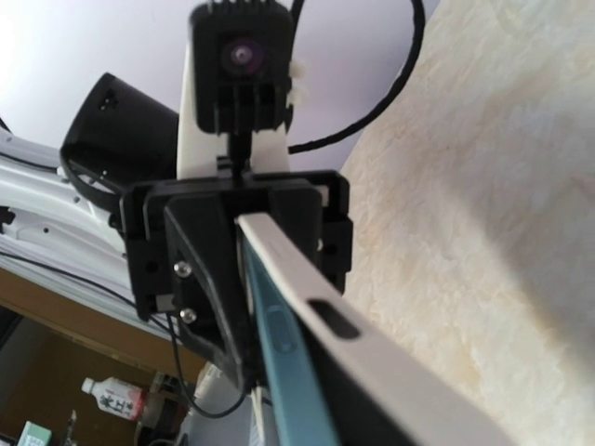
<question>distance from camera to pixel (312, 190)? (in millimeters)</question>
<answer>187 mm</answer>
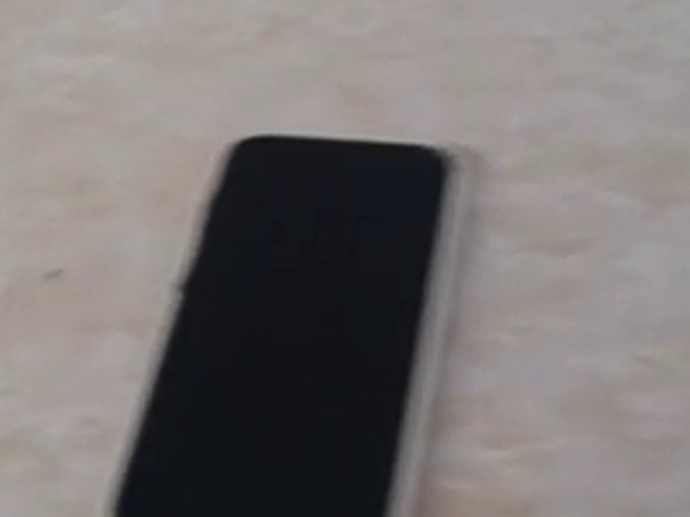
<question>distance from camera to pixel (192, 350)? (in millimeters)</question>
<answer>353 mm</answer>
